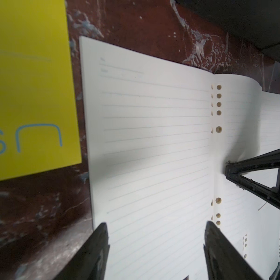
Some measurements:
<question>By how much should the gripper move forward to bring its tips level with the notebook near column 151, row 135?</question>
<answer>61 millimeters along the approach axis.</answer>
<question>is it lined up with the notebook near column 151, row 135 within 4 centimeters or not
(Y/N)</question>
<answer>Y</answer>
